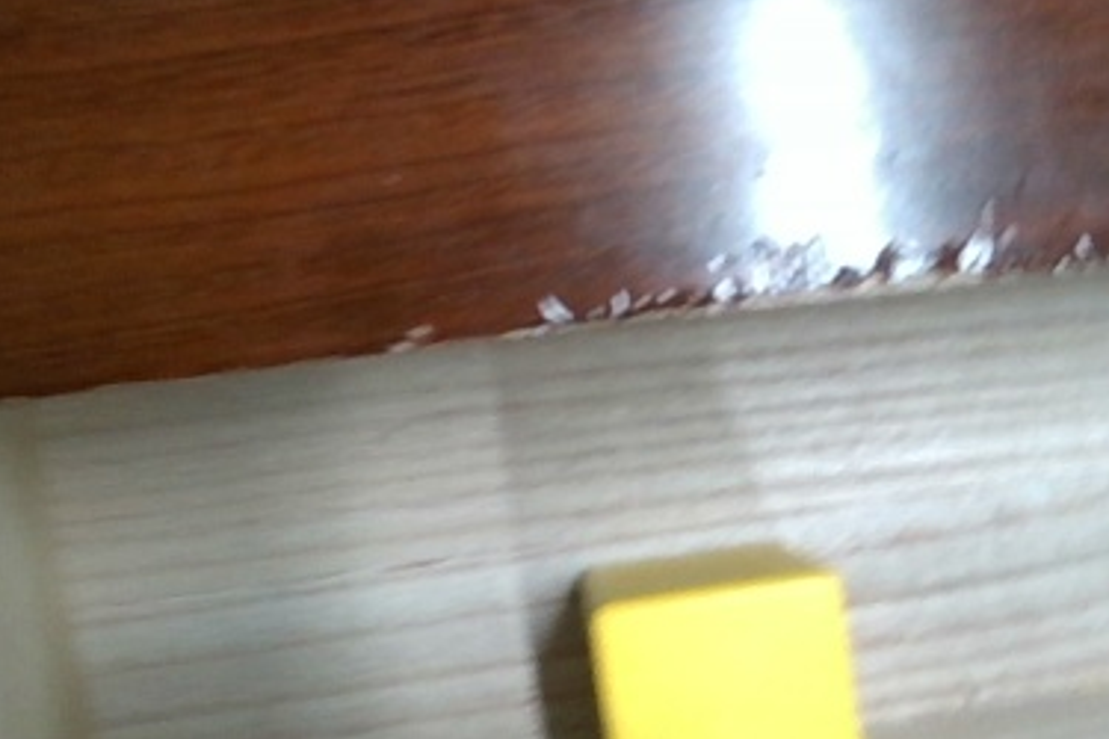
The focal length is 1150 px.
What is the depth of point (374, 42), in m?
0.174
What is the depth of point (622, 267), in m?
0.179
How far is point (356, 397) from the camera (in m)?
0.261
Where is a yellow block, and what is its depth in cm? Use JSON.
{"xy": [720, 648], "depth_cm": 22.5}
